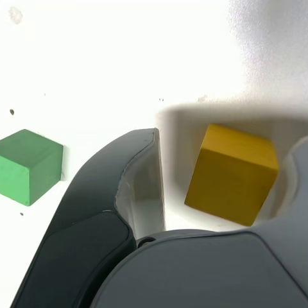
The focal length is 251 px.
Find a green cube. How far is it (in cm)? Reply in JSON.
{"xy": [24, 167], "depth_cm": 17.6}
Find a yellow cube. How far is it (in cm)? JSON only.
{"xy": [235, 176], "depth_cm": 13.1}
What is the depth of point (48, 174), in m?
0.20
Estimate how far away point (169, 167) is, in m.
0.19
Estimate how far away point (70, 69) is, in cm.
17.5
